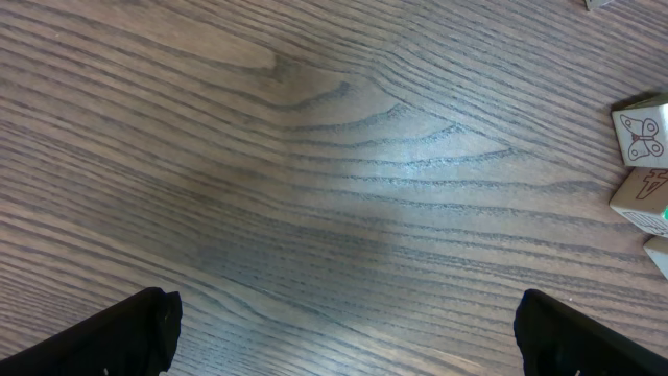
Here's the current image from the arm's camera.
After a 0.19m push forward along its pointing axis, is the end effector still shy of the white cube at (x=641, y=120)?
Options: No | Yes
No
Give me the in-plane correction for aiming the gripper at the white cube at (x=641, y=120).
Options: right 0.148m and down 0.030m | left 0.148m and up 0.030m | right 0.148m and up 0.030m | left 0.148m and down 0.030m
right 0.148m and up 0.030m
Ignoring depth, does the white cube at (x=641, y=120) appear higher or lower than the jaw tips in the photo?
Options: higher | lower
higher
